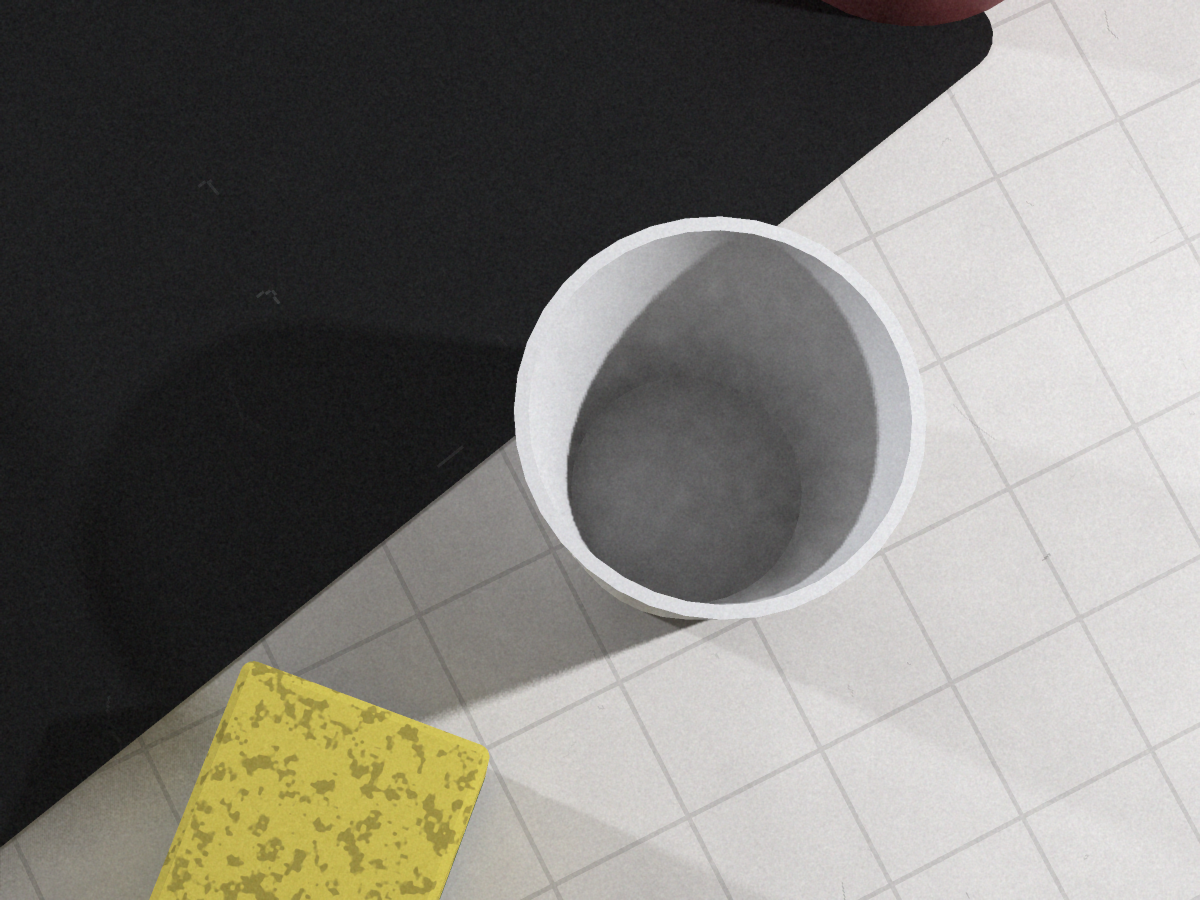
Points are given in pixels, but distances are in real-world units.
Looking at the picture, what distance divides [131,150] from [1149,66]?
24.8cm

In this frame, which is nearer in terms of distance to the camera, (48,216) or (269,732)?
(269,732)

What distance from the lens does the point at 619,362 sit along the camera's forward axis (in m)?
0.619

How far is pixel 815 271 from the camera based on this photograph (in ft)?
1.889

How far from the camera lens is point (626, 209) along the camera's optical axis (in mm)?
652

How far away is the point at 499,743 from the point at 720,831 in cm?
5.4

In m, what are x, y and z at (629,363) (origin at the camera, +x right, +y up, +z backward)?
(0.007, 0.020, -0.624)

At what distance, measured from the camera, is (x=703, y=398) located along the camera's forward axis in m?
0.639

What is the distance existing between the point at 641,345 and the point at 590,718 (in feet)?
0.283

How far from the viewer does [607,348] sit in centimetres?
60.8

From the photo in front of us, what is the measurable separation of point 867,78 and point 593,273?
0.129 metres

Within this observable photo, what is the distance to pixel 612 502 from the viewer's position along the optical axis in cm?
63.2

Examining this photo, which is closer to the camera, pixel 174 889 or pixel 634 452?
pixel 174 889

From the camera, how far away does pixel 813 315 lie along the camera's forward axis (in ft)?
1.940

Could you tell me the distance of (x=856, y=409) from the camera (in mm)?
596

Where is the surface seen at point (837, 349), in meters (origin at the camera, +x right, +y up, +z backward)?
(0.052, 0.022, -0.593)

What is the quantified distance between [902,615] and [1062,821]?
60mm

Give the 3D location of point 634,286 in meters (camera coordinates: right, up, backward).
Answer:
(0.007, 0.035, -0.586)

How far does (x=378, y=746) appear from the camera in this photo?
582mm

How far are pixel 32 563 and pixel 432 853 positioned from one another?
121mm

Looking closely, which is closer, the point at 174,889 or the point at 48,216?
the point at 174,889
